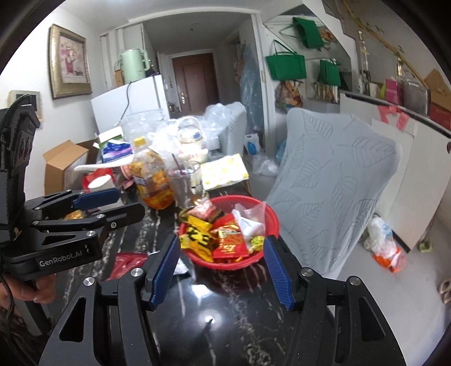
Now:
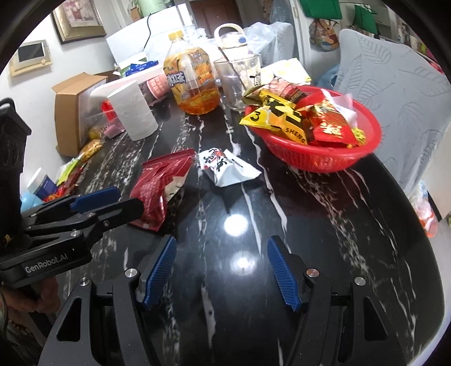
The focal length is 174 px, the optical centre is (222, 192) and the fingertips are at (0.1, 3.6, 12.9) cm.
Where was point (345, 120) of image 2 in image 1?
[242, 237]
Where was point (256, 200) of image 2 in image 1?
[185, 286]
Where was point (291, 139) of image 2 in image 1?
[200, 257]
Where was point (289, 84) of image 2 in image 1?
[210, 207]
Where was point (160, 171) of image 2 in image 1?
[128, 265]
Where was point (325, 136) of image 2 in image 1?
[221, 254]
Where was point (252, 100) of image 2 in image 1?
[185, 219]
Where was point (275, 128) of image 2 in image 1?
[191, 249]
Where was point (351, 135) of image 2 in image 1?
[243, 249]
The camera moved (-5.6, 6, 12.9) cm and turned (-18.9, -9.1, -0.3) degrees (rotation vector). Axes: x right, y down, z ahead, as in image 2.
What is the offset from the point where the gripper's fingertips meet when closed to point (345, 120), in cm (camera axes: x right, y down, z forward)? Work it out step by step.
In image 1: (242, 237)
Lens distortion: too large to triangulate
Depth ≈ 13.6 cm
Right of the camera ≈ 12.8 cm
Down from the camera ≈ -7.5 cm
From the fingertips = (right, down, depth) − fingertips = (12.8, -7.5, 13.6) − (0.1, 3.6, 12.9) = (12.7, -11.1, 0.7) cm
Would closing now pinch that exact spot? no
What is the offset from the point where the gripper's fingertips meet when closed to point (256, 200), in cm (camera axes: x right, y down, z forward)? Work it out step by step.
In image 1: (185, 286)
Lens distortion: too large to triangulate
Depth ≈ 18.6 cm
Right of the camera = (x − centre x) × depth / focal length = (256 − 222) × 18.6 / 174 = 3.6 cm
Down from the camera = (y − centre y) × depth / focal length = (200 − 192) × 18.6 / 174 = 0.9 cm
From the fingertips = (right, down, depth) − fingertips = (3.6, 0.9, 18.6) − (0.1, 3.6, 12.9) = (3.5, -2.7, 5.7) cm
Would closing now pinch that exact spot? no
